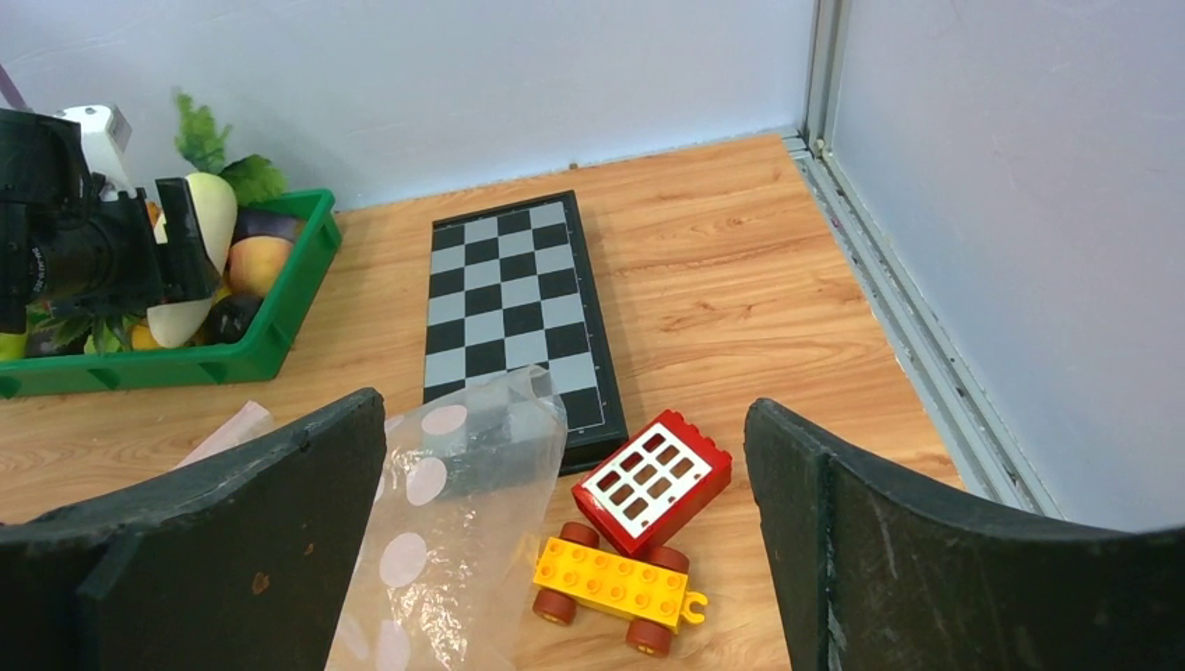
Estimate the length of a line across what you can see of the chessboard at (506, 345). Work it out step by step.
Real size ≈ 15.7 cm
Edges: (426, 364), (603, 324)
Apparent size = √((603 - 426)² + (364 - 324)²) = 181 px
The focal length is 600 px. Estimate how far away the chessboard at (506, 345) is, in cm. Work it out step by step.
Depth = focal length · real size / apparent size = 600 · 15.7 / 181 = 52.0 cm
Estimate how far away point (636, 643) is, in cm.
36.3
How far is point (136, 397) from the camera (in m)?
0.603
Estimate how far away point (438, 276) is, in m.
0.592
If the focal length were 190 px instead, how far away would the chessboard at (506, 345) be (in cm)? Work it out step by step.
Depth = focal length · real size / apparent size = 190 · 15.7 / 181 = 16.5 cm
